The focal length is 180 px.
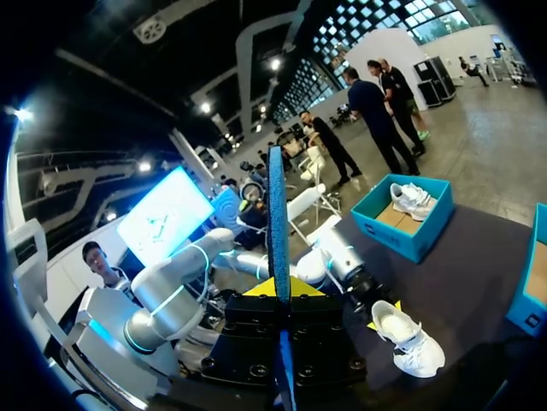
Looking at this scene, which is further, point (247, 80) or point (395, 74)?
point (247, 80)

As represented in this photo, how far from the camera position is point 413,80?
10.178 feet

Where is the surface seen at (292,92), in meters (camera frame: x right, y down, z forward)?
(0.285, -4.444, 5.720)

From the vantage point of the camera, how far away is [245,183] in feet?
11.145

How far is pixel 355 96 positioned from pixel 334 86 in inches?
197.45

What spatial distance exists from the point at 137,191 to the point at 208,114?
3.608m

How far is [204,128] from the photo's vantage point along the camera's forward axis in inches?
220.73

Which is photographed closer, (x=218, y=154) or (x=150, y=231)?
(x=150, y=231)

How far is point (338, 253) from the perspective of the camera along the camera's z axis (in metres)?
0.545

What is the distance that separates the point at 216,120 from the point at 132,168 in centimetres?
348.6

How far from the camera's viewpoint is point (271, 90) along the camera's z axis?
5692mm

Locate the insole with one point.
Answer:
(278, 215)

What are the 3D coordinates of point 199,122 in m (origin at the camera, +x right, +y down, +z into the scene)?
(-3.084, -3.153, 5.415)

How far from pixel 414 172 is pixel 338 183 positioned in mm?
1717

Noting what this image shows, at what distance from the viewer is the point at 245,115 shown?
590.6 cm

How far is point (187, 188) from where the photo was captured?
5.582 feet

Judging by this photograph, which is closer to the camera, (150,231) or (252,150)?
(150,231)

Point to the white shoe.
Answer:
(410, 338)

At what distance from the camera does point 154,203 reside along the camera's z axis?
1500 millimetres
